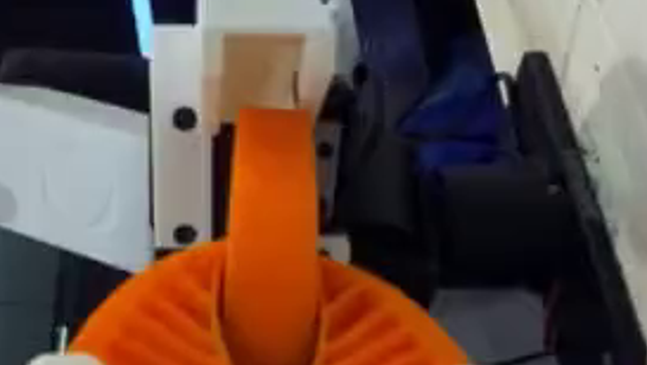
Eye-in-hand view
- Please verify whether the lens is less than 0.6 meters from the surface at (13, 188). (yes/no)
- Yes.
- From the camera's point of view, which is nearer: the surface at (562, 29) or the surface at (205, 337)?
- The surface at (205, 337).
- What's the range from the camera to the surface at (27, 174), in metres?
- 0.323 meters.
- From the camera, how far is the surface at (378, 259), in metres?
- 0.380 meters.
